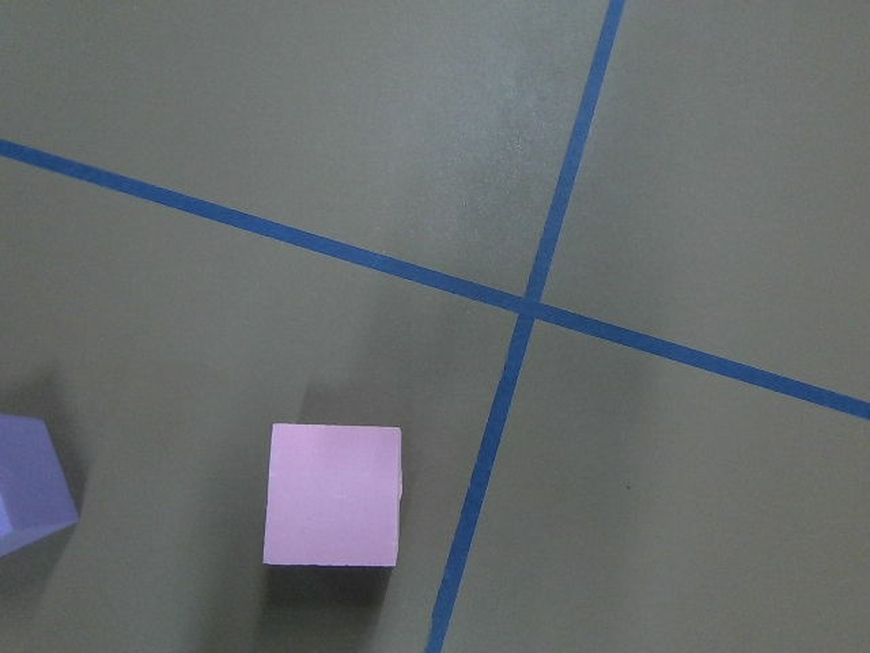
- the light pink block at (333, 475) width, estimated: 61 millimeters
